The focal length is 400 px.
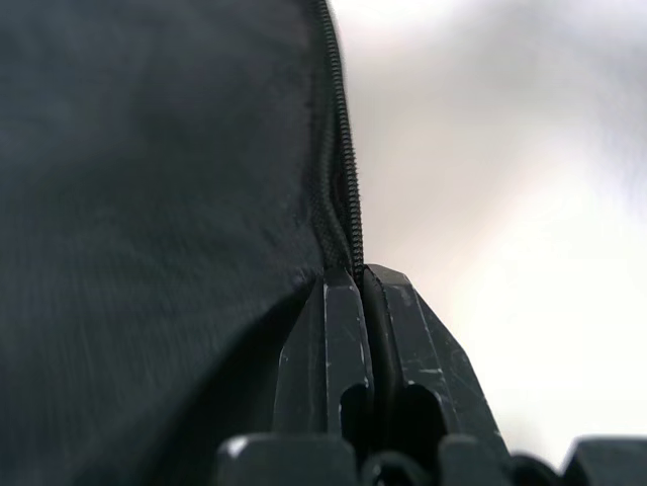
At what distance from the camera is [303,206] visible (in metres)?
0.110

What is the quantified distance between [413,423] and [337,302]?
0.024 m

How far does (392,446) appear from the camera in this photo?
0.207ft

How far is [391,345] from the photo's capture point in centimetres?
6.5

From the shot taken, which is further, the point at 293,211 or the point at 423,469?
the point at 293,211

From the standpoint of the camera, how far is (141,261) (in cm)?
10.9

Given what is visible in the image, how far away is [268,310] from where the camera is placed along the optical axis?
0.099 m

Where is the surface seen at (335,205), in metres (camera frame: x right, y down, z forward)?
(0.003, -0.010, 0.105)

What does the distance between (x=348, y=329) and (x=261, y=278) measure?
0.041m

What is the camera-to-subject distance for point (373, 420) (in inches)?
2.48

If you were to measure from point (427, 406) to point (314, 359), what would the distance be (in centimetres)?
1.8

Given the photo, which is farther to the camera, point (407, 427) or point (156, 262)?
point (156, 262)

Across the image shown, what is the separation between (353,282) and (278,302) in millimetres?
27

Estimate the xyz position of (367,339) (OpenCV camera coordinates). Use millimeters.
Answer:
(7, 16, 67)

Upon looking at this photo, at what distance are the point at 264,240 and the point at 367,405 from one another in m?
0.058

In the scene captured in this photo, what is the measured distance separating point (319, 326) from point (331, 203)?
1.74 inches

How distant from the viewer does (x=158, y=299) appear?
10.3cm

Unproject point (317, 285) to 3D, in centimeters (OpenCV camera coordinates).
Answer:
(-0.1, 0.8, 8.0)

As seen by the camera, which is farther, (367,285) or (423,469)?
(367,285)

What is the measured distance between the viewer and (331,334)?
0.219 feet

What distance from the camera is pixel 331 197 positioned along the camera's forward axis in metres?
0.106
